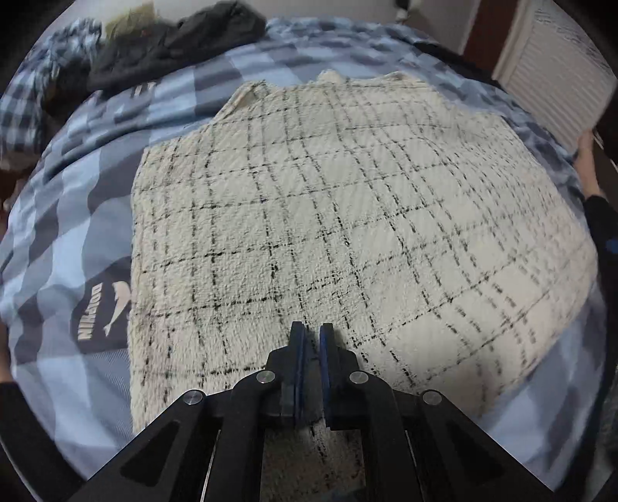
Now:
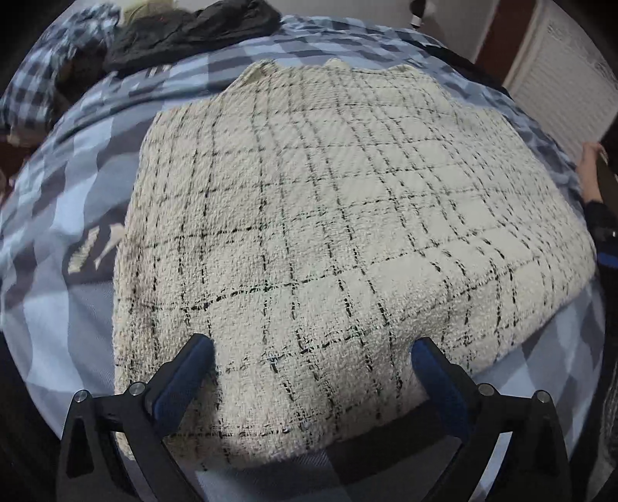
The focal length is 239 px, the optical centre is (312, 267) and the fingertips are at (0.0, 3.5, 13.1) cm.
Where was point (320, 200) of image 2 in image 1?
[333, 262]
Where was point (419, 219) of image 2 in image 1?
[432, 271]
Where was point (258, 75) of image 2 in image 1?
[249, 99]
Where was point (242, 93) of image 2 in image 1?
[234, 122]
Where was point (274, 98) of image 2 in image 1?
[268, 125]
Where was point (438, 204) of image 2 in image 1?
[450, 248]
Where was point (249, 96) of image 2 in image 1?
[242, 125]
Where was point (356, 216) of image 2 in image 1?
[370, 280]
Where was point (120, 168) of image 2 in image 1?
[113, 215]
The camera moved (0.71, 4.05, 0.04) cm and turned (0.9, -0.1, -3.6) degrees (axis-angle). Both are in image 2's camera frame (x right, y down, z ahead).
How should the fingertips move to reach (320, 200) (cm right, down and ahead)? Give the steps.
Match in image 1: (333, 262)
Lens distortion: small
Without the rotation = (333, 262) rotated by (-0.9, 0.1, 3.6) degrees = (334, 267)
Parallax in y = 267 - 200 = 67 px
Pixels from centre = 267 - 267 = 0 px
Depth = (focal length × move down - pixels from centre × move ahead) / parallax = (239 × 4.05 - 0 × 0.04) / 67 = (967.95 - 0) / 67 = 967.95 / 67 = 14.4 cm
Right of the camera = (x - centre x) × depth / focal length = (320 - 312) × 14.4 / 239 = 0.5 cm
Down from the camera = (y - centre y) × depth / focal length = (200 - 267) × 14.4 / 239 = -4.0 cm
Offset = (right, down, depth) - fingertips = (0.5, -4.0, 14.4) - (0.0, 3.5, 13.1) = (0.5, -7.5, 1.3) cm
Would the fingertips close on that exact spot? no
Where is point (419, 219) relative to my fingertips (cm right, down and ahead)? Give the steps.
Match in image 1: (432, 271)
Lens distortion: too large to triangulate
Depth by eye ≈ 14.2 cm
Right of the camera ≈ 6.9 cm
Down from the camera ≈ -3.1 cm
Offset = (right, down, depth) - fingertips = (6.9, -3.1, 14.2) - (0.0, 3.5, 13.1) = (6.9, -6.6, 1.1) cm
Would the fingertips close on that exact spot? no
